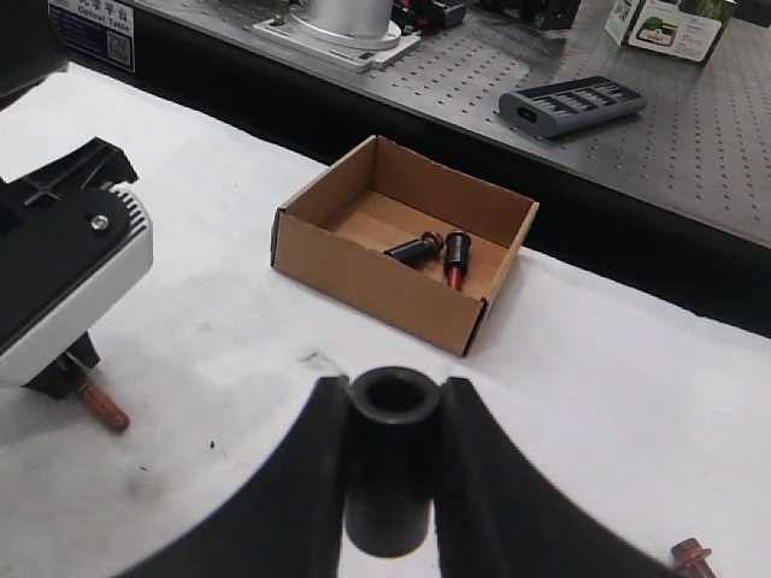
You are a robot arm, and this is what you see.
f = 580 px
I'd like to know the width of the cardboard box near (383, 195). Give it in millimeters. Digits only. 153
Which is farther from the spot the photo was taken from, the cardboard box near (383, 195) or the copper bolt near (689, 554)? cardboard box
